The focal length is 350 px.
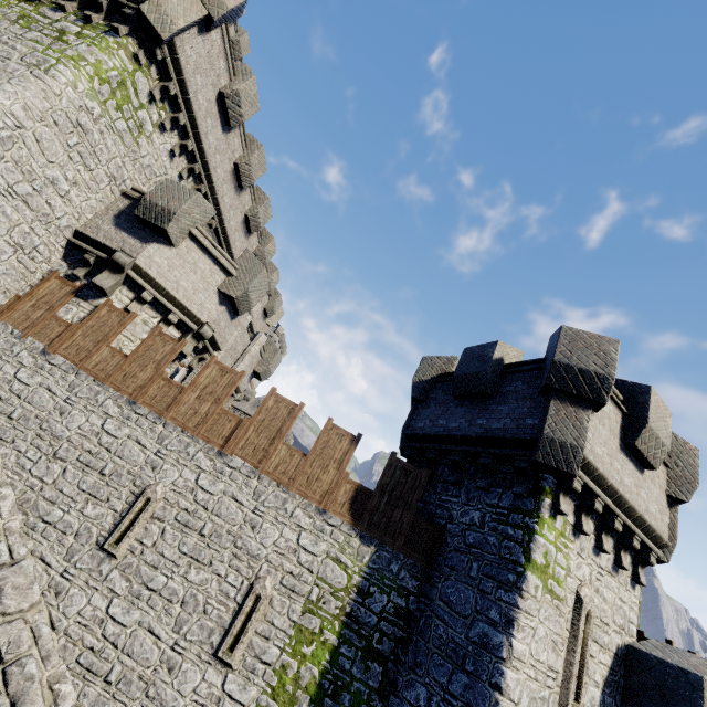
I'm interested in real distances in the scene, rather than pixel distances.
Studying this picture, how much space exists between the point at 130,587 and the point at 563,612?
373 inches

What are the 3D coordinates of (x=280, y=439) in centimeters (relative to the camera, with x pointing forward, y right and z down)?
(972, -202, 235)

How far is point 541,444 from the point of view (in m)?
8.05

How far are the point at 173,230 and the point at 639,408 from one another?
585 inches

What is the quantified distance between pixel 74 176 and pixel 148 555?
11.1 meters

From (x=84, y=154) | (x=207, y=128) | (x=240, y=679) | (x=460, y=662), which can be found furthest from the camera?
(x=207, y=128)

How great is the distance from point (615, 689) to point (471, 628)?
4166 mm

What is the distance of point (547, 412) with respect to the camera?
8.39 m

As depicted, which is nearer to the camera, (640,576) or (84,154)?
(640,576)

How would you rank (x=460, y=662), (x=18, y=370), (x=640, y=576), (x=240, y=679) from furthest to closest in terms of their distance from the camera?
(x=18, y=370) > (x=640, y=576) > (x=240, y=679) > (x=460, y=662)

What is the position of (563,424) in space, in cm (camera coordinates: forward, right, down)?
(816, 486, 165)

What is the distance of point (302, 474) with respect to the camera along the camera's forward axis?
9375 millimetres

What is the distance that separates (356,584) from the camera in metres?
8.45

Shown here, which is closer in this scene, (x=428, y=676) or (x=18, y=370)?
(x=428, y=676)

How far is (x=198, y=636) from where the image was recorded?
770 cm

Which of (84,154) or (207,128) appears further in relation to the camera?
(207,128)

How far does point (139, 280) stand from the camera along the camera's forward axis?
11.6 metres

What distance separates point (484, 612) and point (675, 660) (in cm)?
471

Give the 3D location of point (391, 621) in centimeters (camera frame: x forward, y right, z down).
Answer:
(820, 88, 622)

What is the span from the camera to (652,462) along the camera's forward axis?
9.20m

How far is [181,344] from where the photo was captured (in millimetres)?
10656

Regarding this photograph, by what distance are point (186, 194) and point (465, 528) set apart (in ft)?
43.5

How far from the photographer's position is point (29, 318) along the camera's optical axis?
1054cm
